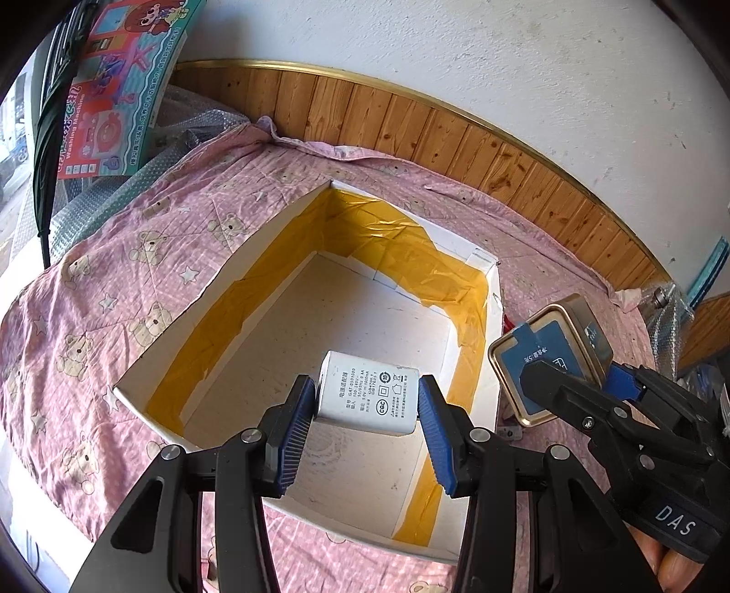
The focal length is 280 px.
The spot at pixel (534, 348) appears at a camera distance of 10.5 cm.
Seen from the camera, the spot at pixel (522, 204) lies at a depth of 61.0 cm.
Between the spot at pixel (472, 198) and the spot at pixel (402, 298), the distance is 40.7 cm.
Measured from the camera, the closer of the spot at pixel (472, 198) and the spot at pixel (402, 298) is the spot at pixel (402, 298).
